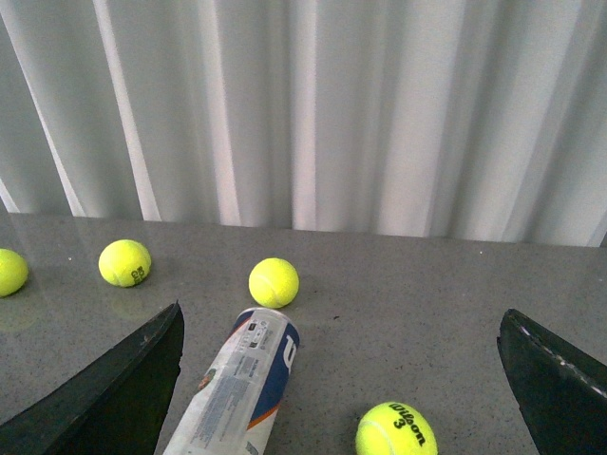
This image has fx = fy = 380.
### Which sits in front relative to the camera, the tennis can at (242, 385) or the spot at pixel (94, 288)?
The tennis can at (242, 385)

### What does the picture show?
Four yellow-green tennis balls and a silver and blue cylindrical object lie on a dark grey surface, with black gripper fingers at the edges.

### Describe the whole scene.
A dark grey surface holds four tennis balls and a silver cylinder with blue and orange markings. A pale grey curtain or panel with vertical folds forms the background. Two black gripper fingers reach in from the left and right.

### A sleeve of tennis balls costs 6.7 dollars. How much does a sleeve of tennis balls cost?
It costs 6.7 dollars.

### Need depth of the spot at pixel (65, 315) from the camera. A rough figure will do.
51 centimeters

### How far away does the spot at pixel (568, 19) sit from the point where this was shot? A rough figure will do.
51 centimeters

